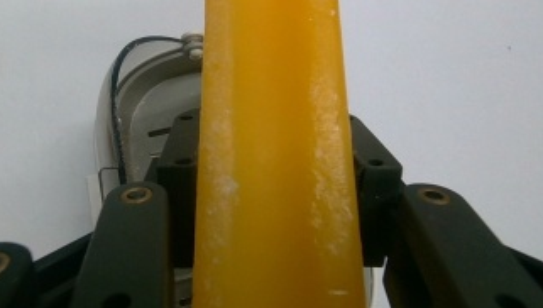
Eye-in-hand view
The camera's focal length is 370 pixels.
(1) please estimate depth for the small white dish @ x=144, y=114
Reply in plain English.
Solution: About 14.5cm from the camera.
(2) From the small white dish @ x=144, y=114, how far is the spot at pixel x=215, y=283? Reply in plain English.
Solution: It comes to 9.6cm.
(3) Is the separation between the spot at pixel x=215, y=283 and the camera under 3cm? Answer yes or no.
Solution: no
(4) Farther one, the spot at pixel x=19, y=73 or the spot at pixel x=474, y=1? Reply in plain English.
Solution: I think the spot at pixel x=474, y=1.
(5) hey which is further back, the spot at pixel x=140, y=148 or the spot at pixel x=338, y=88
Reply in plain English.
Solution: I'd go with the spot at pixel x=140, y=148.
